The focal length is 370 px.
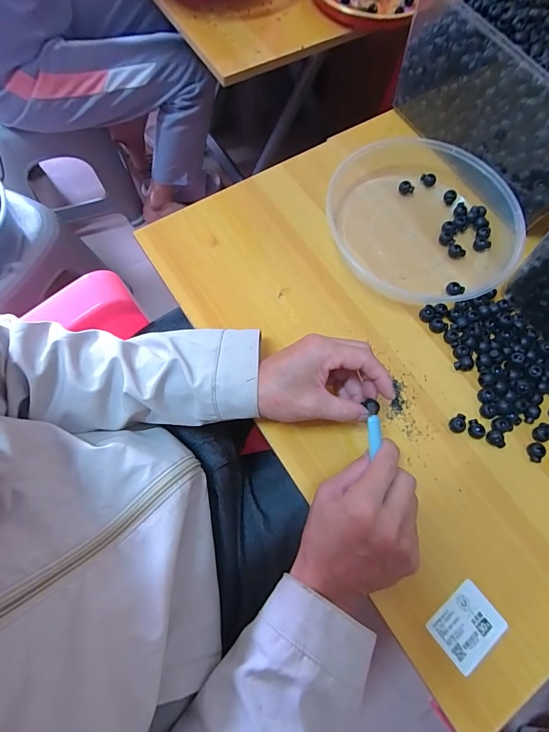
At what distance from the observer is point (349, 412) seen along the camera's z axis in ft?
1.088

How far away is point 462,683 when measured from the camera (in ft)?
1.007

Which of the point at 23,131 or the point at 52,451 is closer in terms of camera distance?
the point at 52,451

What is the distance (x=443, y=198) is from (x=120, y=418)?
0.475m

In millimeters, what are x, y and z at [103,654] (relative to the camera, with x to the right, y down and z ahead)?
(-109, 184, 234)

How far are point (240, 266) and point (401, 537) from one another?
32.5 cm

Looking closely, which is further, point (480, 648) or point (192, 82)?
point (192, 82)

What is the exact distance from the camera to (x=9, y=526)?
0.248 metres

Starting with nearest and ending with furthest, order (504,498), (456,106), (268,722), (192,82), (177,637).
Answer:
(268,722)
(177,637)
(504,498)
(456,106)
(192,82)

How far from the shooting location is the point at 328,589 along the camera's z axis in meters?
0.288

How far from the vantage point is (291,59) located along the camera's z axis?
0.590m

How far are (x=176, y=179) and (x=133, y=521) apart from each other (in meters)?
0.901

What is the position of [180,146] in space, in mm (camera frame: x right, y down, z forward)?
(-219, -513, 855)

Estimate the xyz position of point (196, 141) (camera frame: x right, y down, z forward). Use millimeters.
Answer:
(-179, -518, 844)

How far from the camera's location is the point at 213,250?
1.447ft

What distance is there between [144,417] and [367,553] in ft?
0.754

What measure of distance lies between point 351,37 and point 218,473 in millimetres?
719

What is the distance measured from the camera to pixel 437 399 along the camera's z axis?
39.3 cm

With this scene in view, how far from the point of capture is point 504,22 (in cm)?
41.8

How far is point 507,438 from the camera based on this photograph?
1.251 feet

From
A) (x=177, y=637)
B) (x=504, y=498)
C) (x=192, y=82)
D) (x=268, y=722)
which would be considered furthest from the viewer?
(x=192, y=82)

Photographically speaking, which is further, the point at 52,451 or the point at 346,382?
the point at 346,382

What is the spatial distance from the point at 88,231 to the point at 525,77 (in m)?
1.008
